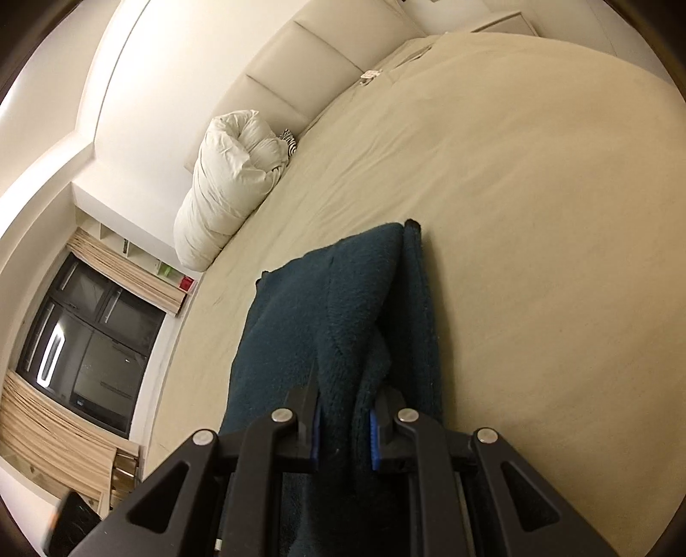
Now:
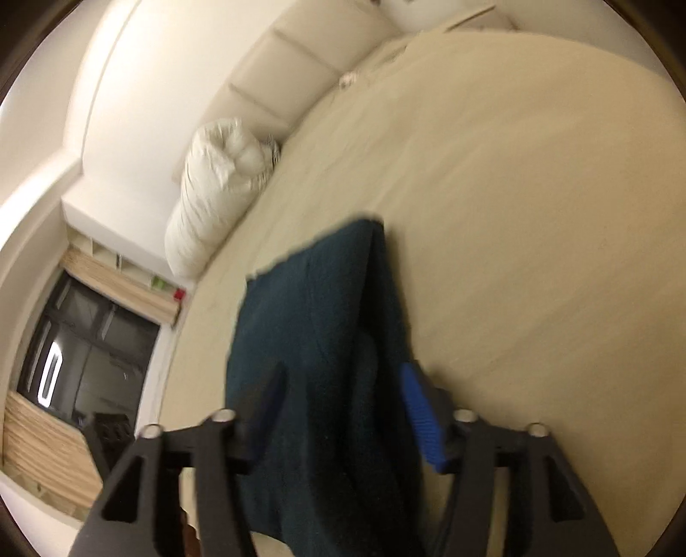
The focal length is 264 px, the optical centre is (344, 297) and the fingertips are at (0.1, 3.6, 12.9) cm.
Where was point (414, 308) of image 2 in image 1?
[454, 320]
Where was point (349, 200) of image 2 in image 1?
[376, 198]
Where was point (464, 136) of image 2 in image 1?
[507, 141]
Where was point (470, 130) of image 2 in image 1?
[513, 135]
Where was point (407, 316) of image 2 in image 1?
[445, 329]
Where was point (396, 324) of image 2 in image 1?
[429, 333]
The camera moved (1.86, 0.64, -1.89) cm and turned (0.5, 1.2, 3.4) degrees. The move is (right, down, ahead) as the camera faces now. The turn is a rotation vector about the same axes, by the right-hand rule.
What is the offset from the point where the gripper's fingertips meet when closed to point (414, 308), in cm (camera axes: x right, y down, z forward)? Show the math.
Same point in image 1: (454, 320)
Lens distortion: too large to triangulate
Depth by eye ≈ 16.1 cm
Right of the camera = (x - centre x) * depth / focal length = (414 - 344) * 16.1 / 264 = 4.3 cm
Down from the camera = (y - centre y) * depth / focal length = (308 - 297) * 16.1 / 264 = 0.7 cm
From the fingertips = (right, down, depth) - fingertips = (4.3, 0.7, 16.1) - (0.1, 3.6, 12.9) = (4.2, -2.9, 3.2) cm
Between the fingers? no
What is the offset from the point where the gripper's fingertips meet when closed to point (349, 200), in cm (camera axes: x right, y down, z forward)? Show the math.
Same point in image 1: (376, 198)
Lens distortion: too large to triangulate
Depth by eye ≈ 31.8 cm
Right of the camera ≈ 0.6 cm
Down from the camera ≈ -12.3 cm
From the fingertips = (right, down, depth) - fingertips = (0.6, -12.3, 31.8) - (0.1, 3.6, 12.9) = (0.5, -15.9, 18.9) cm
Between the fingers? no
